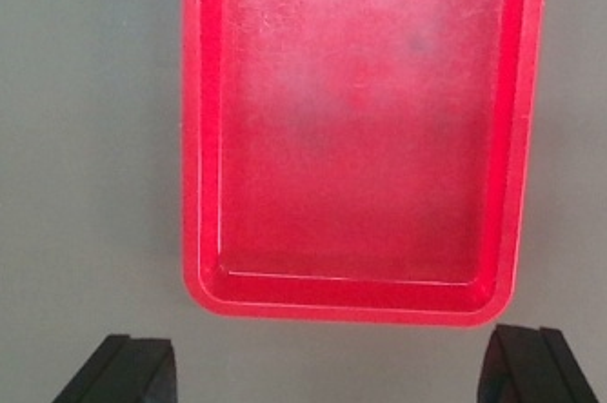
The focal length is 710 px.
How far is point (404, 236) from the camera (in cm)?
58.3
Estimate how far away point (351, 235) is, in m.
0.582
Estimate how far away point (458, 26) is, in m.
0.550
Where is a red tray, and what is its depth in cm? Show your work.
Position in the image: (360, 46)
Opposite edges: (181, 97), (530, 117)
Span in the image = √((530 - 181)² + (117 - 97)²) = 350 px
Real span ≈ 26.6 cm
Depth = focal length × real span / span in the image = 710 × 26.6 / 350 = 54.0 cm
